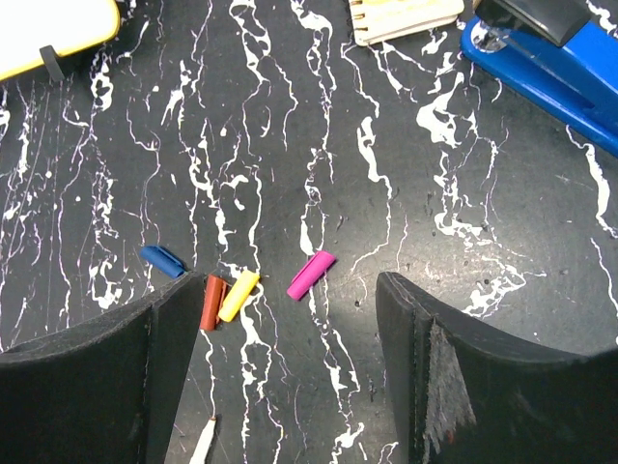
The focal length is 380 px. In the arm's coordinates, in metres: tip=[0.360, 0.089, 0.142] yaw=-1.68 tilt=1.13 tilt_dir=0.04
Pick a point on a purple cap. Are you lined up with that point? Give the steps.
Purple cap: pixel (321, 261)
Where the gripper would land if it went straight down: (348, 298)
Gap right in the image ≈ -0.017 m
Gap up in the image ≈ 0.024 m
Image right, in the arm's axes = (cos(yaw), sin(yaw)) = (cos(-1.68), sin(-1.68)) = (-0.109, -0.994)
Image up, in the arm's axes = (-sin(yaw), cos(yaw)) = (0.994, -0.109)
Move = gap right × image right + gap up × image up = -0.017 × (-0.109, -0.994) + 0.024 × (0.994, -0.109) = (0.026, 0.014) m
Goal = tip + move = (0.360, 0.089) + (0.026, 0.014) = (0.386, 0.103) m
Length of the move = √(0.026² + 0.014²) = 0.030 m
Lined up (within 0.02 m)? 0.030 ≥ 0.02, so no
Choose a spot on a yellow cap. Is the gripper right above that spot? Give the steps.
Yellow cap: pixel (235, 300)
Where the gripper would land if it went straight down: (348, 298)
Gap right in the image ≈ -0.083 m
Gap up in the image ≈ -0.001 m
Image right, in the arm's axes = (cos(yaw), sin(yaw)) = (cos(-1.68), sin(-1.68)) = (-0.109, -0.994)
Image up, in the arm's axes = (-sin(yaw), cos(yaw)) = (0.994, -0.109)
Move = gap right × image right + gap up × image up = -0.083 × (-0.109, -0.994) + (-0.001) × (0.994, -0.109) = (0.008, 0.083) m
Goal = tip + move = (0.360, 0.089) + (0.008, 0.083) = (0.368, 0.172) m
Length of the move = √(0.008² + 0.083²) = 0.083 m
Lined up (within 0.02 m)? 0.083 ≥ 0.02, so no
